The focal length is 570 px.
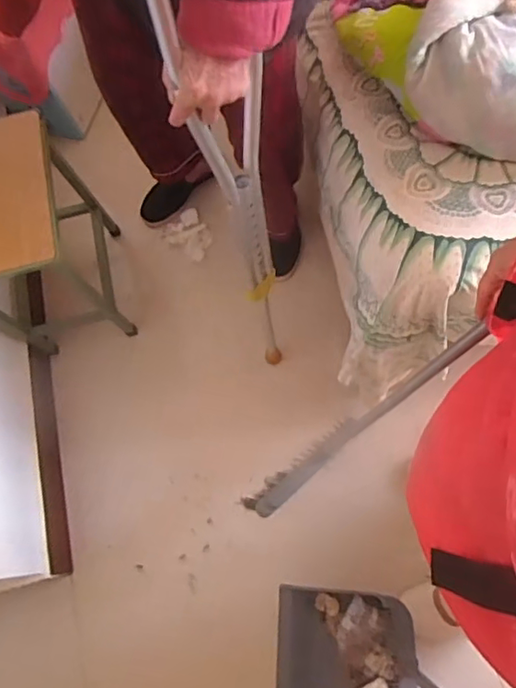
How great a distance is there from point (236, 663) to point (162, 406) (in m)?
0.554

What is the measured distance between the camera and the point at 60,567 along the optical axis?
121.8cm

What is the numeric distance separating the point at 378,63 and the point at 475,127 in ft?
0.635

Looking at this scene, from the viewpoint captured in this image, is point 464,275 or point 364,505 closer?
point 464,275

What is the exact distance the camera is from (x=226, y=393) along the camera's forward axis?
136.4cm

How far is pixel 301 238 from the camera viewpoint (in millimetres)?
1348

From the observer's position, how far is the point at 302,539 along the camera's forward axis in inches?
47.85

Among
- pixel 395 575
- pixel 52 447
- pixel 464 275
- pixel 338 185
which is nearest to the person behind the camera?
pixel 464 275

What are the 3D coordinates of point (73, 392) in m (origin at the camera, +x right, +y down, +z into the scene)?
(-0.412, 0.106, 1.343)

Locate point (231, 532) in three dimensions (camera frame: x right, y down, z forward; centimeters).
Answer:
(-5.3, 39.6, 124.7)

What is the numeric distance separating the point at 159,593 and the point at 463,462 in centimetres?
92.8

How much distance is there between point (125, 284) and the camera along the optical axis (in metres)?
1.464

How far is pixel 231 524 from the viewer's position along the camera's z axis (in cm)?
125.5

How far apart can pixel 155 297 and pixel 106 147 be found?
532 millimetres

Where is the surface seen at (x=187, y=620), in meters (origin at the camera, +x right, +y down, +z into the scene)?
(-0.139, 0.558, 1.211)

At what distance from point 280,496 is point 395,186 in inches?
22.64

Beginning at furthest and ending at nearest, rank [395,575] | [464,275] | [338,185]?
[395,575] > [338,185] > [464,275]

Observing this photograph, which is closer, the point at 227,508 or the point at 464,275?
the point at 464,275

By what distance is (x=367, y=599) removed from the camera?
3.227 ft

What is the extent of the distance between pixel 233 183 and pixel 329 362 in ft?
2.232

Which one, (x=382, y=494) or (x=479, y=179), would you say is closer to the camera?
(x=479, y=179)

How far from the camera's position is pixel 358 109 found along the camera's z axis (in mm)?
929

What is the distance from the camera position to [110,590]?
1.224 metres
